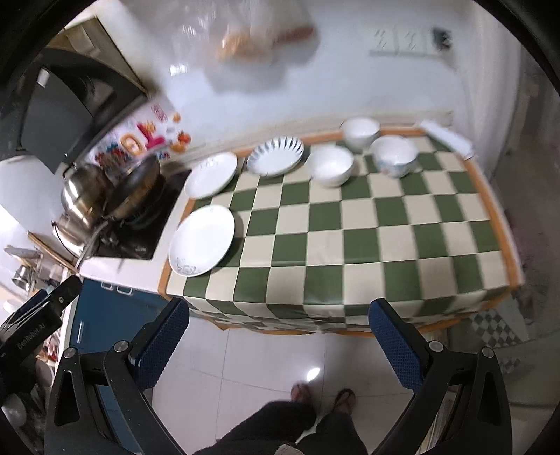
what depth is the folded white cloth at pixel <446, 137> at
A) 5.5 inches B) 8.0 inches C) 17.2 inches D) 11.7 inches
C
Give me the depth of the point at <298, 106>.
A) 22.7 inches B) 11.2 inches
A
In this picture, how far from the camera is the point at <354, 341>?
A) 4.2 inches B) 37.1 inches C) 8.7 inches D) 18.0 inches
B
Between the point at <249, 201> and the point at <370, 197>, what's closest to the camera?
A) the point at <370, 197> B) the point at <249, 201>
A
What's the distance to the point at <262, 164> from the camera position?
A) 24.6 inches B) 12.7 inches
A
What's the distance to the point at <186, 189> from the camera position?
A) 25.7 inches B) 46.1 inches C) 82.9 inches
A
